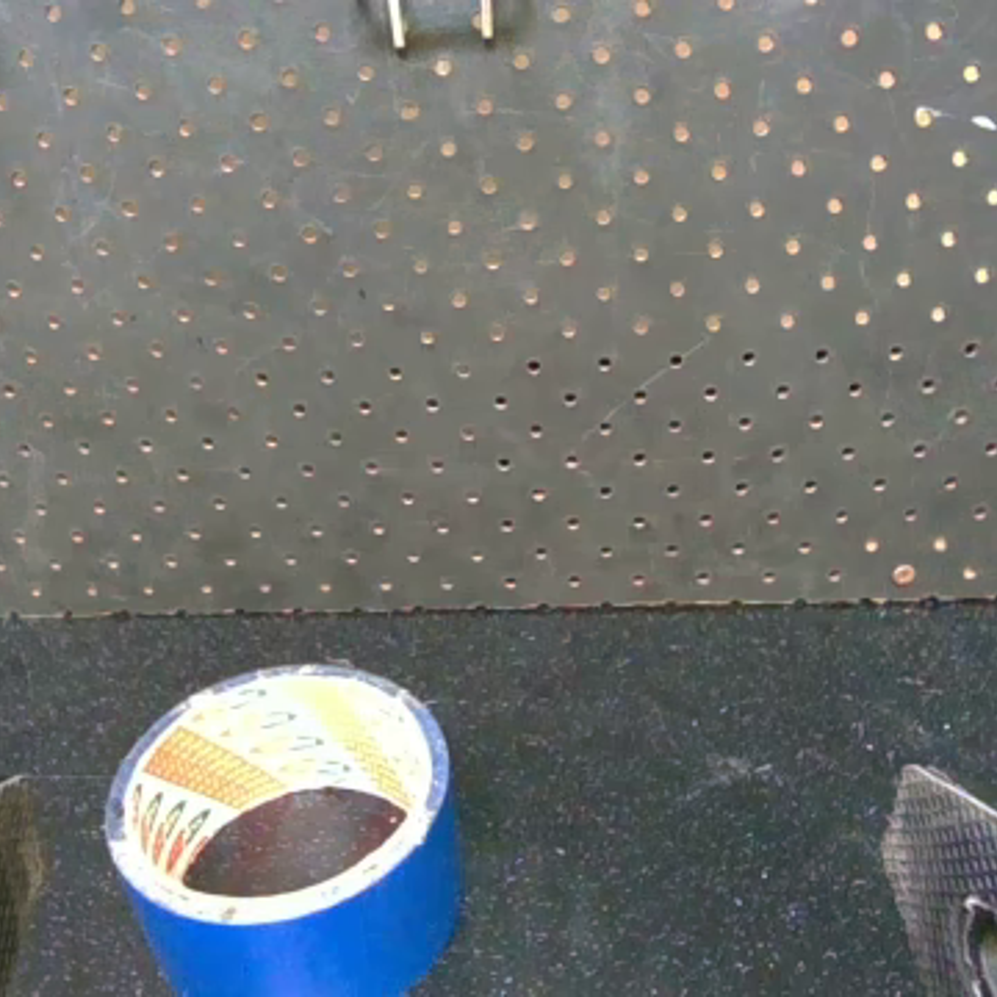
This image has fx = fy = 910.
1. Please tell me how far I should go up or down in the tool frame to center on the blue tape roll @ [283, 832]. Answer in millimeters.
153mm down.
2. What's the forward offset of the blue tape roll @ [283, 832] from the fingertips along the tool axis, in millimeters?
130mm.
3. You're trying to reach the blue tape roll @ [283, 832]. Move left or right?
Left.
